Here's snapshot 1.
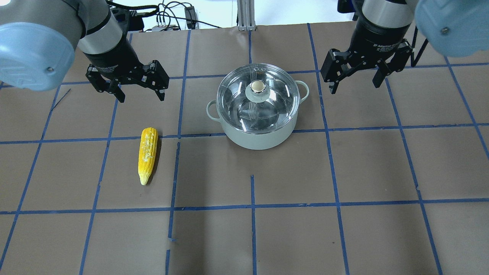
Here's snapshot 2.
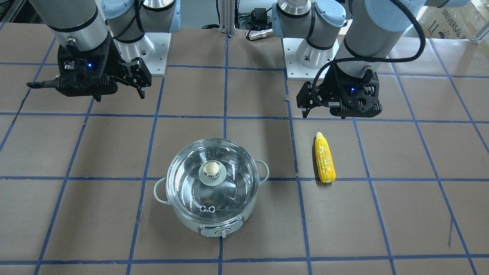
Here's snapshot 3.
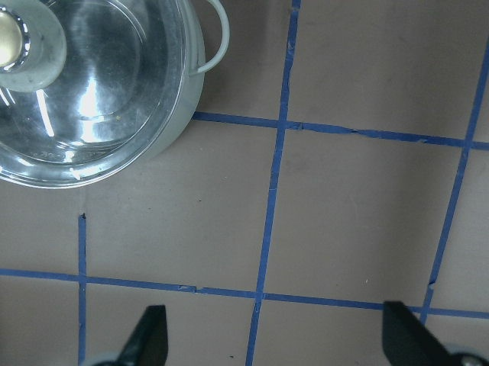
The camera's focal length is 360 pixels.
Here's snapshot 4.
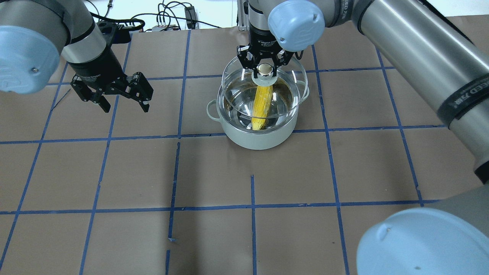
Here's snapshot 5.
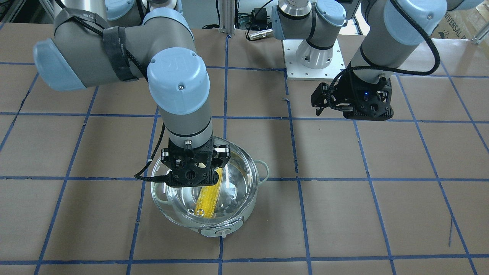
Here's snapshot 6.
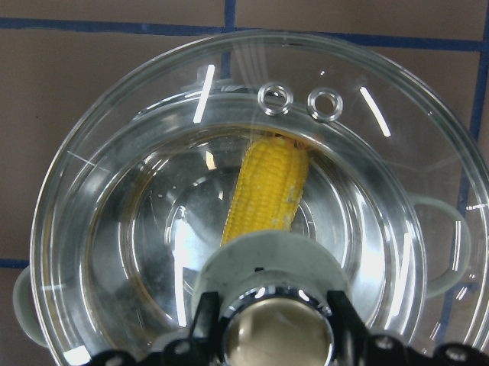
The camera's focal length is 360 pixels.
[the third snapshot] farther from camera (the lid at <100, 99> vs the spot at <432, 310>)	The spot at <432, 310>.
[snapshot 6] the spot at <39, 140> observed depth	350 mm.
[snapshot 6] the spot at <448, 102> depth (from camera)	340 mm.
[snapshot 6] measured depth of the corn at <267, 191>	259 mm.
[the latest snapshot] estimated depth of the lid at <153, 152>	219 mm.
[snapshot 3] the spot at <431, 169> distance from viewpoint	457 mm.
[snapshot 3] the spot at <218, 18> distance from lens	415 mm.
